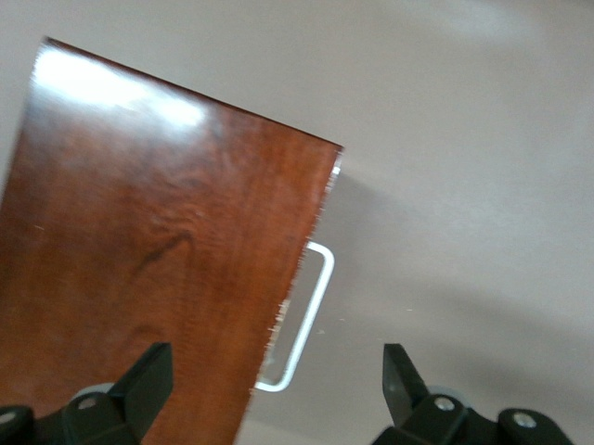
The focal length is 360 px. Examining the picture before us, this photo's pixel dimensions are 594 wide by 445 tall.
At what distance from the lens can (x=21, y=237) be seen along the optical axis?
303 millimetres

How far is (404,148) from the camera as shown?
1.678 ft

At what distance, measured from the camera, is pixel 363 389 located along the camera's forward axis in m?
0.549

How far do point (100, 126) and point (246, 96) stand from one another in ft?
0.799

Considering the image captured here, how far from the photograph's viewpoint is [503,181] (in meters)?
0.519

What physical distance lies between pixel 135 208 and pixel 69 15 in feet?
1.221

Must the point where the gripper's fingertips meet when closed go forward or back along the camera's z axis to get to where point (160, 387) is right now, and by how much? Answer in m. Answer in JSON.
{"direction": "back", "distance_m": 0.023}

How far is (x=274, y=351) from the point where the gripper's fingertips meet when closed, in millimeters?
397

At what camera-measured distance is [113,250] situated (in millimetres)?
306

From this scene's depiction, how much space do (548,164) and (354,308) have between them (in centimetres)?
35.2

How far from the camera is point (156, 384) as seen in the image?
137 mm

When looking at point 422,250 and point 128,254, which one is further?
point 422,250

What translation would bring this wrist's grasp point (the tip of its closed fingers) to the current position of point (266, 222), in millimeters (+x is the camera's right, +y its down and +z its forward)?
(-18, -66, 142)

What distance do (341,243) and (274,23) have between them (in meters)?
0.319

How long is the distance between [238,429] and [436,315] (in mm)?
343

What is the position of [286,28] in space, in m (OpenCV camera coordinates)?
(-0.019, -0.272, 0.490)

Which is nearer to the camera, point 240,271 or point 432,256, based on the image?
point 240,271

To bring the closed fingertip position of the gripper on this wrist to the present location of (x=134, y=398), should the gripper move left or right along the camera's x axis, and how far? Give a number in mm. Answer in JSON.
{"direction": "left", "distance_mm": 45}

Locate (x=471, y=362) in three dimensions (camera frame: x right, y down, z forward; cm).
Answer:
(26.4, 20.8, 54.8)

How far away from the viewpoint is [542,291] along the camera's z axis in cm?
53.8

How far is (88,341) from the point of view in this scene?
313 mm

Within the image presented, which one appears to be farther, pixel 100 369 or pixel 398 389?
pixel 100 369

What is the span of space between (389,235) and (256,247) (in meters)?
0.275

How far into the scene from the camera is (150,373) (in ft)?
0.435

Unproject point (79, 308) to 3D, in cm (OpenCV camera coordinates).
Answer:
(-19.2, 7.1, 31.0)

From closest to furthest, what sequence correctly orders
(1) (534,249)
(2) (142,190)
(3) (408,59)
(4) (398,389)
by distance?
(4) (398,389)
(2) (142,190)
(3) (408,59)
(1) (534,249)

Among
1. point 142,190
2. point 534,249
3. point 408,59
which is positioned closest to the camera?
point 142,190
